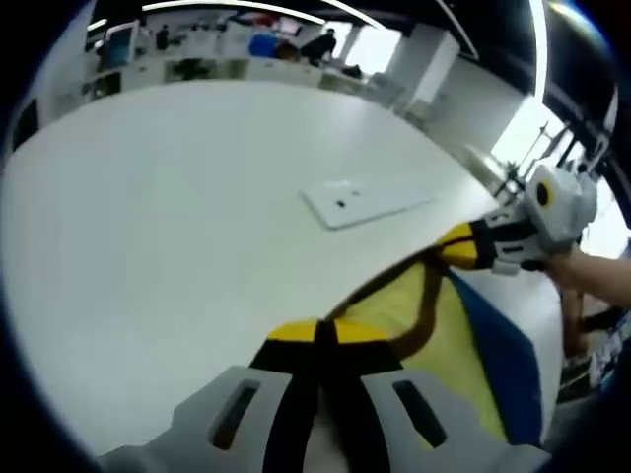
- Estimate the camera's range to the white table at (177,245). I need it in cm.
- 13 centimeters.
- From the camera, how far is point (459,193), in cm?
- 42 centimeters.
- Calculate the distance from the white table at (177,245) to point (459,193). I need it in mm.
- 535 millimeters.
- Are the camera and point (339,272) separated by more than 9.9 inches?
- No.
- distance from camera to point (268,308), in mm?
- 127 millimeters.
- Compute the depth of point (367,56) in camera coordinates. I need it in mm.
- 3753 millimeters.
